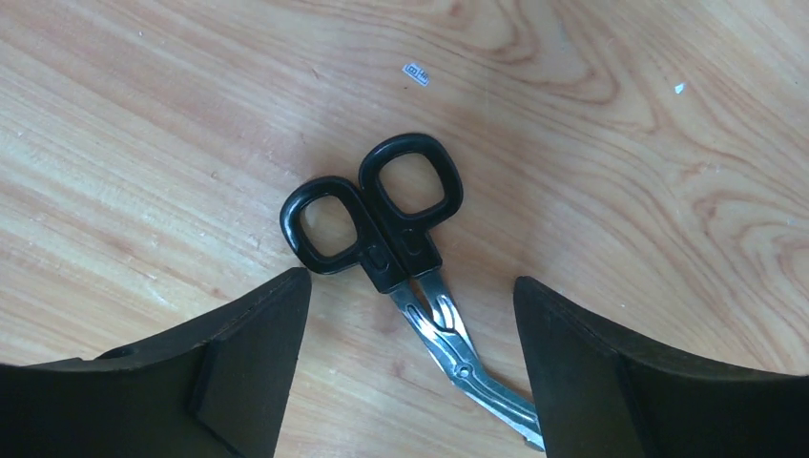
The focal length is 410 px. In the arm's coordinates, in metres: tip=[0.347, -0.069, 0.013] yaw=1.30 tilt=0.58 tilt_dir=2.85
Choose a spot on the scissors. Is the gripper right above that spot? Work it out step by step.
Scissors: pixel (394, 252)
Spot straight below the gripper: (409, 284)
Error right in the picture ≈ -0.006 m
Error up in the picture ≈ 0.013 m
Picture right, in the arm's axes = (cos(yaw), sin(yaw)) = (cos(1.30), sin(1.30)) = (0.267, 0.964)
Picture up, in the arm's axes = (-sin(yaw), cos(yaw)) = (-0.964, 0.267)
Move = error right · picture right + error up · picture up = -0.006 · (0.267, 0.964) + 0.013 · (-0.964, 0.267) = (-0.014, -0.002) m
Goal = tip + move = (0.347, -0.069) + (-0.014, -0.002) = (0.333, -0.071) m
Length of the move = √((-0.014)² + (-0.002)²) = 0.014 m
Lined up (within 0.02 m)? 0.014 < 0.02, so yes
